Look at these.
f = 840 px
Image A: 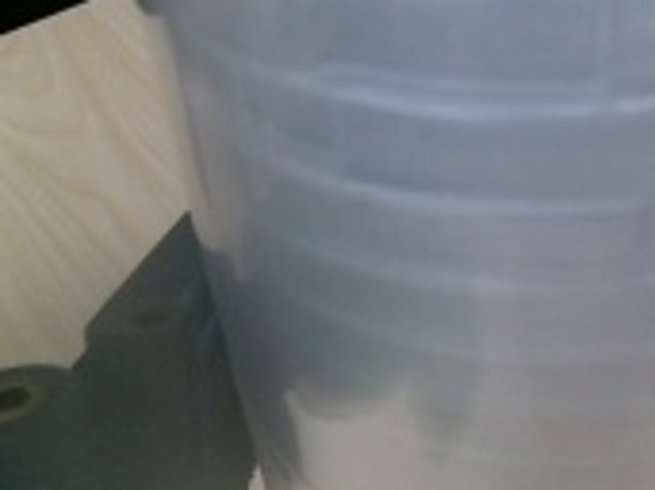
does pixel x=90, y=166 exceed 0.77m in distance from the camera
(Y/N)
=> N.
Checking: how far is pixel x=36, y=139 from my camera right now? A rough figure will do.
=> 0.37m.
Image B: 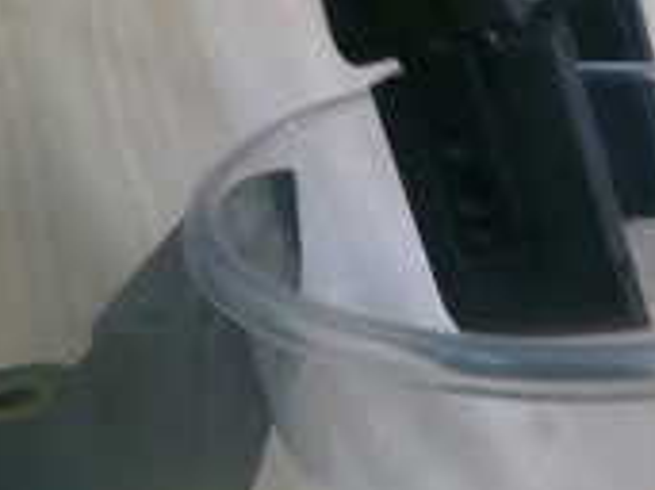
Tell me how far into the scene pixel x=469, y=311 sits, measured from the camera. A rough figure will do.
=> 0.10m.
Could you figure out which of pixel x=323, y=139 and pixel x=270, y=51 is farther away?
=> Pixel x=270, y=51.
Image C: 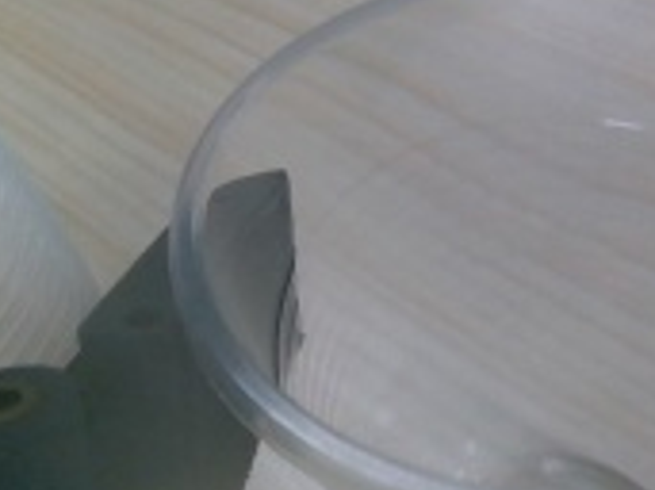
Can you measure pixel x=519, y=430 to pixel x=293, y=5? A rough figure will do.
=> 0.16m.
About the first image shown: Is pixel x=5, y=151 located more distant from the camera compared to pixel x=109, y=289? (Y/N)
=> Y.
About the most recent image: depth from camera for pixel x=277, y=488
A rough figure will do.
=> 0.16m.
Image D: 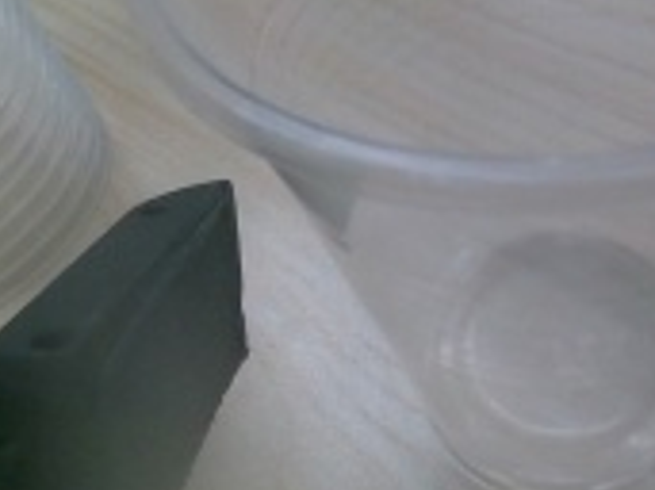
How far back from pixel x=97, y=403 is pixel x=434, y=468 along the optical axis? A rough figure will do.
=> 0.06m.
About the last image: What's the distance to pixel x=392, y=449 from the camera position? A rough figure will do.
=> 0.14m.
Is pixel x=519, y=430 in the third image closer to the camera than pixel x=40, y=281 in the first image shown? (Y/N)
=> Y.
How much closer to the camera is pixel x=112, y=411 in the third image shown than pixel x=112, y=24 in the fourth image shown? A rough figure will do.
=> 0.14m.
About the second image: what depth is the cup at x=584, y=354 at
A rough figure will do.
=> 0.06m.
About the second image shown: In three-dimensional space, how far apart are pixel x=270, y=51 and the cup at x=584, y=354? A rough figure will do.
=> 0.19m.
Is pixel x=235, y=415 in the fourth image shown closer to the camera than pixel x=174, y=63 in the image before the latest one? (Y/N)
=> Y.
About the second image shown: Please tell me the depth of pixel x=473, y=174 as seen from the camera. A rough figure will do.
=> 0.09m.
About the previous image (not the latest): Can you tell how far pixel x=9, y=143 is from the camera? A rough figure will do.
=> 0.24m.
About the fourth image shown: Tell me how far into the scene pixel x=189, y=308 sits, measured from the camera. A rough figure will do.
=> 0.09m.
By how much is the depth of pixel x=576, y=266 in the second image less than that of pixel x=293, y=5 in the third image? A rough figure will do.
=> 0.16m.
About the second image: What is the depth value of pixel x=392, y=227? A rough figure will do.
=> 0.13m.
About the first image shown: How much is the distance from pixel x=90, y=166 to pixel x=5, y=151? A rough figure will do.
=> 0.04m.
